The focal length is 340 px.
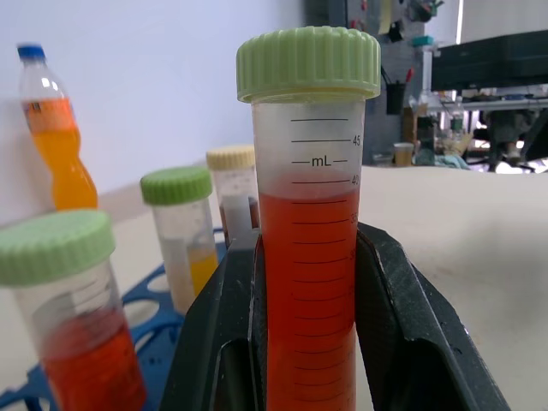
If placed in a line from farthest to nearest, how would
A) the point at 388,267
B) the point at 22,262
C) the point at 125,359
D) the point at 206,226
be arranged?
the point at 206,226 → the point at 125,359 → the point at 22,262 → the point at 388,267

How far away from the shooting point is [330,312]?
82 millimetres

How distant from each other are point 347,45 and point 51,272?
9.8cm

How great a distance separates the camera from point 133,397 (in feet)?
0.404

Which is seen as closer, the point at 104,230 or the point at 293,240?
the point at 293,240

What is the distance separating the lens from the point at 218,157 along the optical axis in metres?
0.216

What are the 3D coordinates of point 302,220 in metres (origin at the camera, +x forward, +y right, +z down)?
(0.077, 0.007, 0.004)

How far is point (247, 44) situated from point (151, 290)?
0.170 m

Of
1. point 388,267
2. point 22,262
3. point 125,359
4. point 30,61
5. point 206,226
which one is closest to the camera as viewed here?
point 388,267

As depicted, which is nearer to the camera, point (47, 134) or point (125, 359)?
point (125, 359)

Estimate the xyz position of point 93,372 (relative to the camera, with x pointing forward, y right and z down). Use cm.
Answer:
(11.2, -6.0, 5.6)

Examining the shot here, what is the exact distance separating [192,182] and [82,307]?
0.071m

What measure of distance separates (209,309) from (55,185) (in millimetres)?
559

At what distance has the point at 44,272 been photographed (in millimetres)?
95

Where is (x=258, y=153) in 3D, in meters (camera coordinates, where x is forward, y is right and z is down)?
(0.083, -0.004, -0.013)

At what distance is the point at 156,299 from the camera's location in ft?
0.632

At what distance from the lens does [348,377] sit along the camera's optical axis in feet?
0.293

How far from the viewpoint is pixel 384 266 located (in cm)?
7.1

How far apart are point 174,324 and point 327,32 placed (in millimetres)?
155

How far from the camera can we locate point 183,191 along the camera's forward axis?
15.6cm

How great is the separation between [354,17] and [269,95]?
52.24 inches

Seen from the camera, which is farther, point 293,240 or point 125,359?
point 125,359

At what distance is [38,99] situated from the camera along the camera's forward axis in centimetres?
46.8
